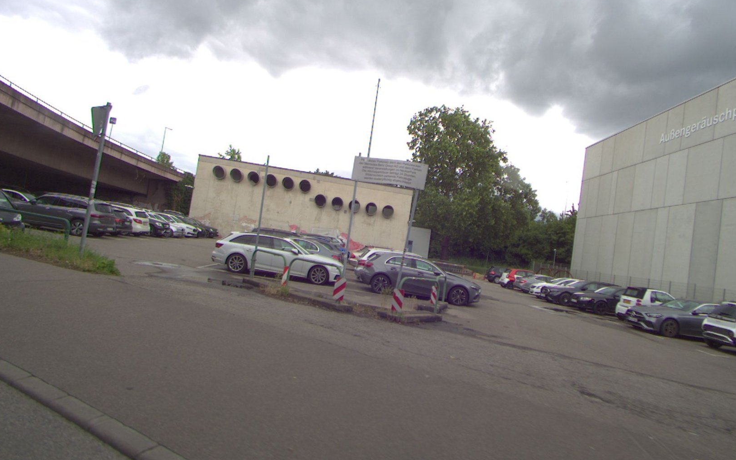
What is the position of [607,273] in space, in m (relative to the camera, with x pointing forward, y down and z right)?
(43.72, 4.14, 23.80)

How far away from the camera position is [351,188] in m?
39.8

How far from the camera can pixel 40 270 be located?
7.30 metres

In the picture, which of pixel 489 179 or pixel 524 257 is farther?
pixel 524 257

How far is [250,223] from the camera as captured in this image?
39.4m

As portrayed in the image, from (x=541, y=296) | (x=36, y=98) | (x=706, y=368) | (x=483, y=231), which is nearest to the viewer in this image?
(x=706, y=368)

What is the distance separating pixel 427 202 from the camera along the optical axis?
49254 mm

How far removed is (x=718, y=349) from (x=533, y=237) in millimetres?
57659

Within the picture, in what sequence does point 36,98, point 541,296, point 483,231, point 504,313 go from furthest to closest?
point 483,231
point 36,98
point 541,296
point 504,313

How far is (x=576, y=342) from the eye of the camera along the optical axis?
11345 millimetres

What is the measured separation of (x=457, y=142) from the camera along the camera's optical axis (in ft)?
164

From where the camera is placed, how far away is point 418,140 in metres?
52.7

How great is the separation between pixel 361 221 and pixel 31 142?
95.1 feet

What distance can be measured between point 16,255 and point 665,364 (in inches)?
542

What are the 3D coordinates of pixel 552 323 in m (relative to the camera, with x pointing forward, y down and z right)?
(14.40, 2.92, 6.03)

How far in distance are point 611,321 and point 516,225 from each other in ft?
117

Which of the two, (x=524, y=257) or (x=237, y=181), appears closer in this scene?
(x=237, y=181)

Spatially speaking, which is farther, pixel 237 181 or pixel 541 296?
pixel 237 181

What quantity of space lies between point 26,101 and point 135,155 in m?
15.9

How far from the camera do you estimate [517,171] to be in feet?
167

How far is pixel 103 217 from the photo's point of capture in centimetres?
2037

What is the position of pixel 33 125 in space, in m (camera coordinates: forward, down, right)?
(35.39, -7.85, -26.04)

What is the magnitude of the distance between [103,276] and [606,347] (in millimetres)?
11400
